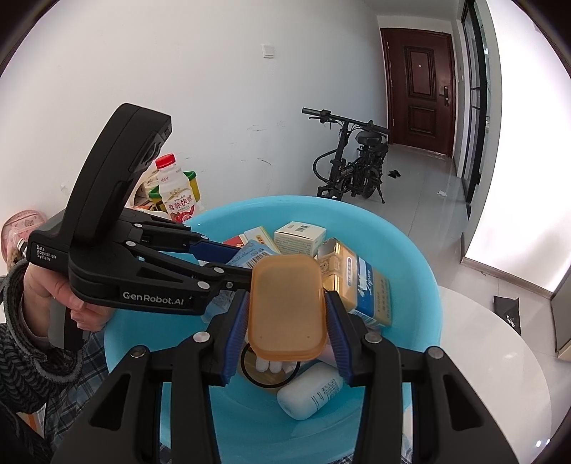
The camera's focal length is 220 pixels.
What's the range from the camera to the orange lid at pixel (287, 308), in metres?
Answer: Estimated at 0.109 m.
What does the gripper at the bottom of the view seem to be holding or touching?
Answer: It seems to be holding a smooth, rounded orange object between its two black fingers.
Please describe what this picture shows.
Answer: A black gripper is in front of a round blue container of packages and bottles, with a person's hand holding a black device on the left and a white-walled room with a brown door behind.
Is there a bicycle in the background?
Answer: Yes, there is.
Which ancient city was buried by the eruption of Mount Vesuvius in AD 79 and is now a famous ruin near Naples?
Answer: Pompeii
